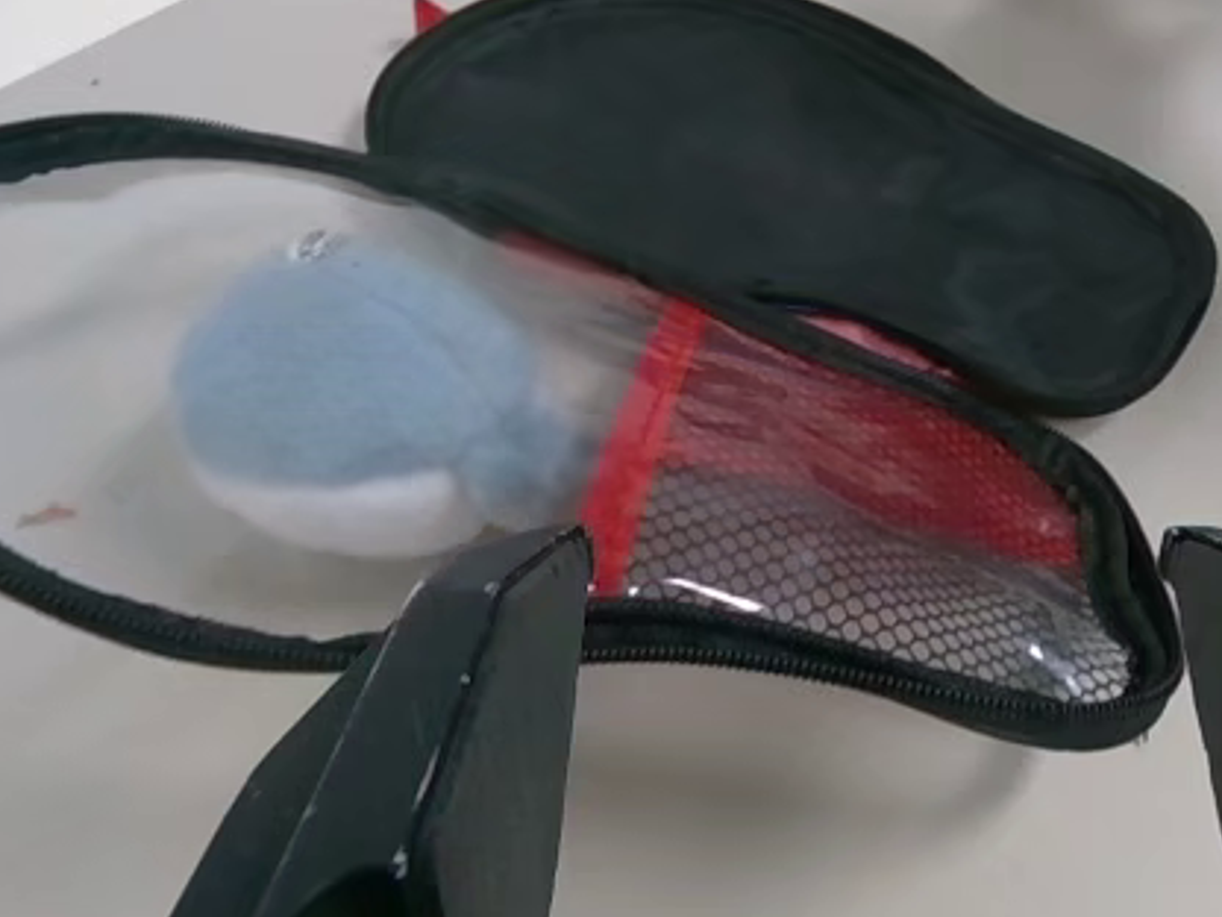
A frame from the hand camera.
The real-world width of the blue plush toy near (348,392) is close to 8.3 cm.
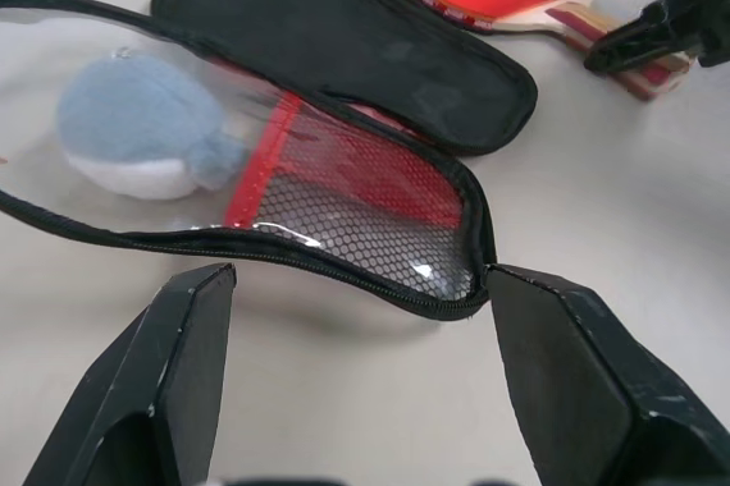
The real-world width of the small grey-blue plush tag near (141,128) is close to 8.3 cm.
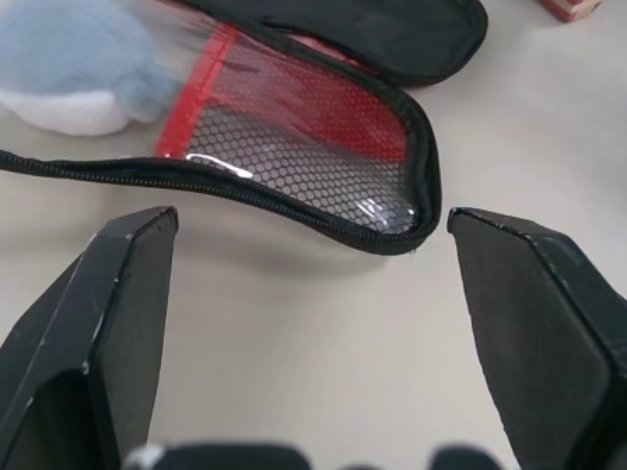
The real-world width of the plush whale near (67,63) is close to 8.0 cm.
